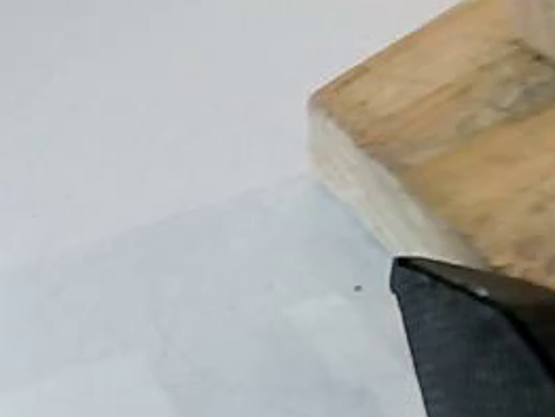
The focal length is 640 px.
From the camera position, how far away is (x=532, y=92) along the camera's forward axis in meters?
0.117

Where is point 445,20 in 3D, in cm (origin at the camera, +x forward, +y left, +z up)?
(12.8, -3.1, 3.5)

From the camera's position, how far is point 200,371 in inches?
4.53

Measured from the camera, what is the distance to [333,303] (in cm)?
11.9

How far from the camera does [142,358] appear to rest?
4.66 inches

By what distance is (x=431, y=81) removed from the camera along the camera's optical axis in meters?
0.119

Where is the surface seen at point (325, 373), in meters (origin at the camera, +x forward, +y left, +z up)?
(0.110, -0.008, -0.028)

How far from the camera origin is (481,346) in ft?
0.246

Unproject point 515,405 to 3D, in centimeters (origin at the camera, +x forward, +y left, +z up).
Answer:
(6.9, -2.4, -2.0)

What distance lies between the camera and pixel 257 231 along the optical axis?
0.132 metres

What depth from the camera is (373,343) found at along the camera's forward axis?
112mm

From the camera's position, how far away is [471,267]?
0.095 meters
